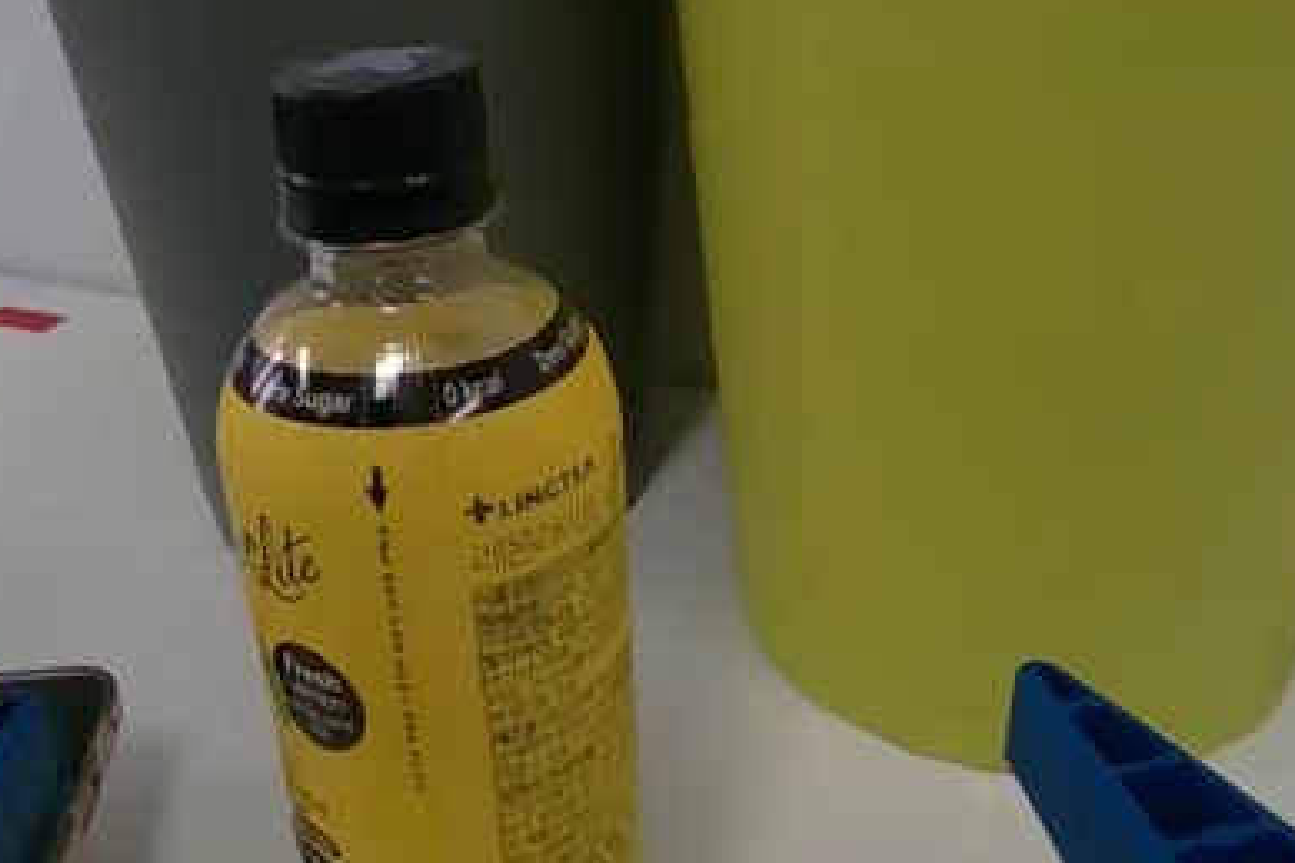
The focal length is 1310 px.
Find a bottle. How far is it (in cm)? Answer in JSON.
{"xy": [427, 491], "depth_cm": 17.7}
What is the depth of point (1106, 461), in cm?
27.4
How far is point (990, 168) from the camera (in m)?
0.247
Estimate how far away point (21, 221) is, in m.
0.681
